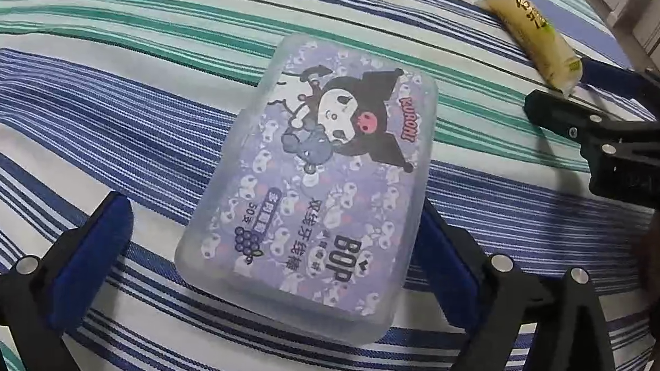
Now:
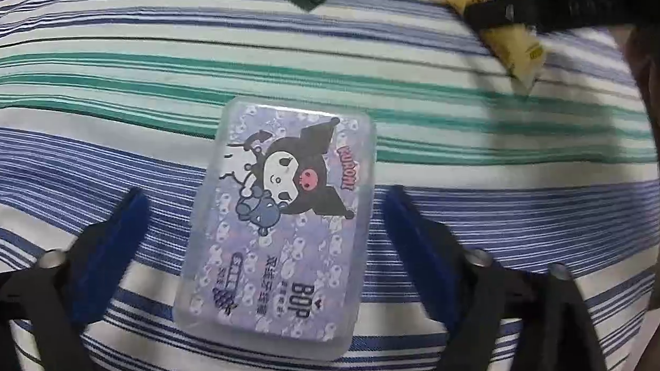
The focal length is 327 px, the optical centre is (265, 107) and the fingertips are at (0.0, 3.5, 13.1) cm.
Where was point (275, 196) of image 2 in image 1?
[329, 133]
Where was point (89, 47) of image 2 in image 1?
out of view
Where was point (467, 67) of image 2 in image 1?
[508, 69]
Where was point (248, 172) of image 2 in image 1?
[301, 103]
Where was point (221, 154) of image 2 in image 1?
[273, 80]
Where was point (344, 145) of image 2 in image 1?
[406, 96]
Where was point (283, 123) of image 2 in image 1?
[345, 63]
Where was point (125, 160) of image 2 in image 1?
[147, 94]
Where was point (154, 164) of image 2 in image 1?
[179, 102]
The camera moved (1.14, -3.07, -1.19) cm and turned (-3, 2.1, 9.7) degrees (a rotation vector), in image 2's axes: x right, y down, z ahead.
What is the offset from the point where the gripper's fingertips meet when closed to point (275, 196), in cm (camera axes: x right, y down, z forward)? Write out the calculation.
In image 1: (329, 133)
Lens distortion: small
Without the rotation = (329, 133) rotated by (3, -2.1, -9.7) degrees = (319, 106)
Shift in y = 106 - 196 = -90 px
Pixels from centre = 106 - 107 = -1 px
Depth = (focal length * move down - pixels from centre * move ahead) / shift = (327 * (-3.07) - (-1) * (-1.19)) / (-90) = (-1003.89 - 1.19) / (-90) = -1005.08 / (-90) = 11.2 cm
Right of the camera = (x - centre x) * depth / focal length = (275 - 265) * 11.2 / 327 = 0.3 cm
Down from the camera = (y - centre y) * depth / focal length = (196 - 107) * 11.2 / 327 = 3.0 cm
Offset = (right, down, depth) - fingertips = (0.3, 3.0, 11.2) - (0.0, 3.5, 13.1) = (0.3, -0.5, -1.9) cm
Between the fingers? yes
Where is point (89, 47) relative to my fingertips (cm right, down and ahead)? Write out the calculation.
In image 1: out of view, so can't triangulate
Depth by eye ≈ 19.9 cm
Right of the camera ≈ -12.1 cm
Down from the camera ≈ -4.1 cm
Offset = (right, down, depth) - fingertips = (-12.1, -4.1, 19.9) - (0.0, 3.5, 13.1) = (-12.1, -7.6, 6.8) cm
Between the fingers? no
